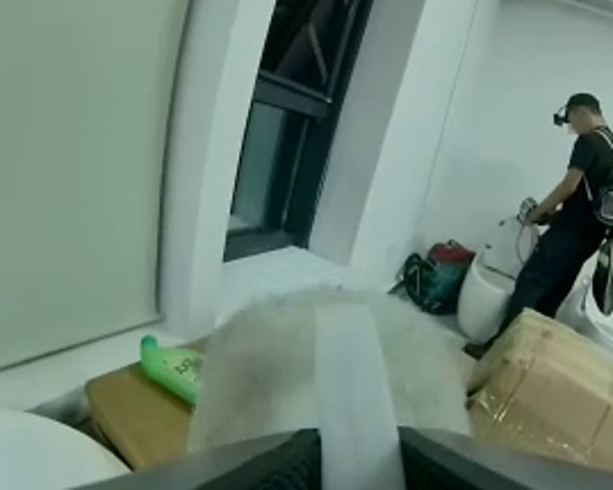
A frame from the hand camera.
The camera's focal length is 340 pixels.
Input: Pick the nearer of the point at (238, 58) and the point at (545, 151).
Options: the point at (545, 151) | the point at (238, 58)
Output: the point at (238, 58)
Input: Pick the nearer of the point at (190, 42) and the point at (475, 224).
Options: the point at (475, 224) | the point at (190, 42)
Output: the point at (190, 42)
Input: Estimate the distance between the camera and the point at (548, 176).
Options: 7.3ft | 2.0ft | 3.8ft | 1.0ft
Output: 7.3ft
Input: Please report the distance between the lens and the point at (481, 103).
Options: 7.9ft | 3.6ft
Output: 7.9ft
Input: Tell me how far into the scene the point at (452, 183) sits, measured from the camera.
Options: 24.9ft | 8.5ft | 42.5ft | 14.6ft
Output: 8.5ft
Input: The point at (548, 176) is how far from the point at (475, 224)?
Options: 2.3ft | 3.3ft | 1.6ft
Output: 2.3ft
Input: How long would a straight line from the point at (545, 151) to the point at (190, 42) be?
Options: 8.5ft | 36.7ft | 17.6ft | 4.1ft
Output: 8.5ft
